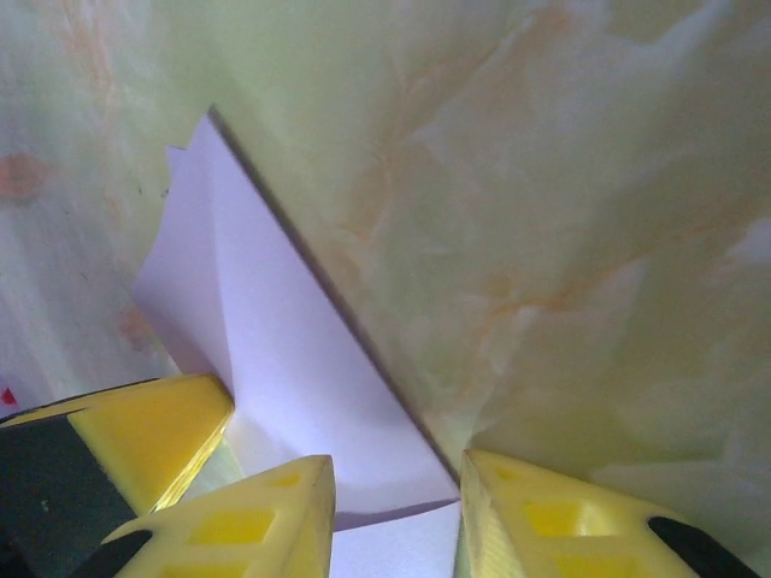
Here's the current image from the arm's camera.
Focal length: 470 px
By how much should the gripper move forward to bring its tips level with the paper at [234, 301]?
Approx. 4.5 cm
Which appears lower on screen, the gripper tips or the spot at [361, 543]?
The spot at [361, 543]
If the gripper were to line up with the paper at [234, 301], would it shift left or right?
Left
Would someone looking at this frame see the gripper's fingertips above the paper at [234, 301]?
No
